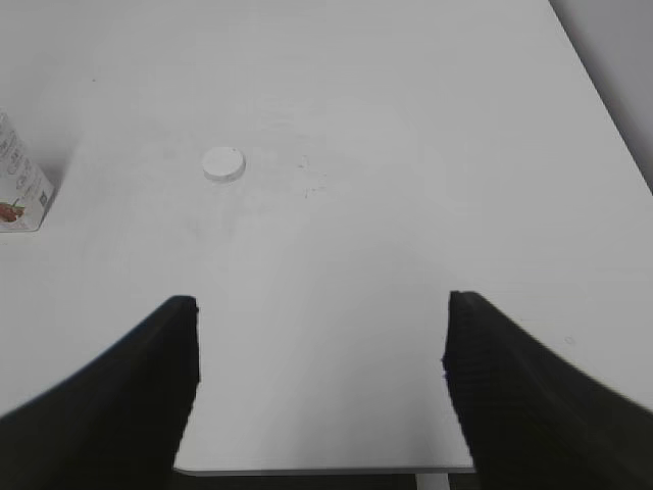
The left/right displacement of the cap relative to the tool tip is 87 millimetres left.
Measured at the fingertips, my distance to the bottle is 384 millimetres.
The approach-axis offset between the TCP and the cap is 359 millimetres.
